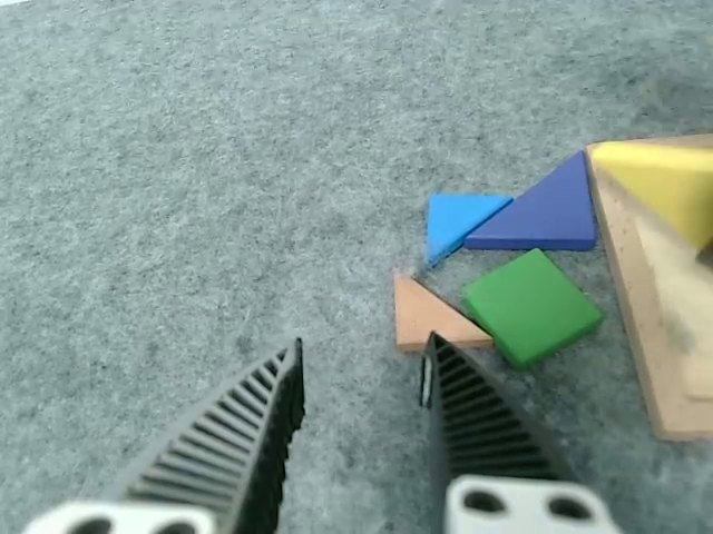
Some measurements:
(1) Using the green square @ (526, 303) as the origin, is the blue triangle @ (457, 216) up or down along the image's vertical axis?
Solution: up
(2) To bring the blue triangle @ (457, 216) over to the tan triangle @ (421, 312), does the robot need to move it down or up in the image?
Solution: down
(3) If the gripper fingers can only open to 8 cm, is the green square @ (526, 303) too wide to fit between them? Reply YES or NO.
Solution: NO
